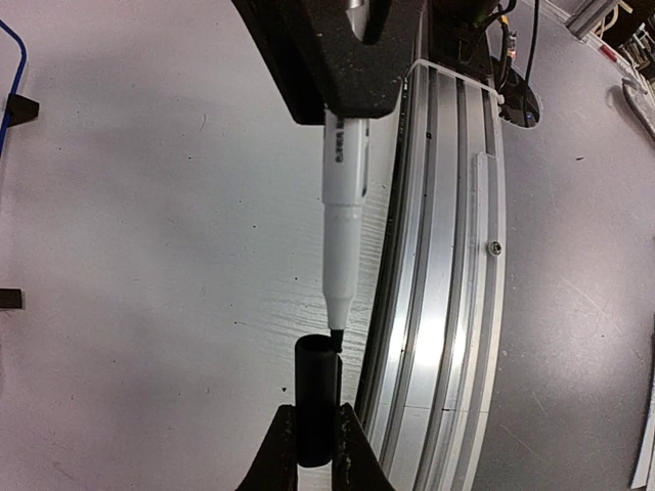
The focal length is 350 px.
[INFO] the spot at pixel (405, 160) distance to camera: 26.5 cm
[INFO] the spot at pixel (224, 416) → the spot at pixel (558, 377) length: 26.3 cm
[INFO] the spot at pixel (45, 330) camera depth: 17.9 cm
[INFO] the spot at pixel (558, 377) camera depth: 23.0 cm
[INFO] distance from camera to the spot at pixel (87, 364): 18.1 cm
[INFO] lens-to-spot at pixel (224, 416) distance: 19.1 cm
[INFO] depth of the spot at pixel (475, 223): 25.2 cm
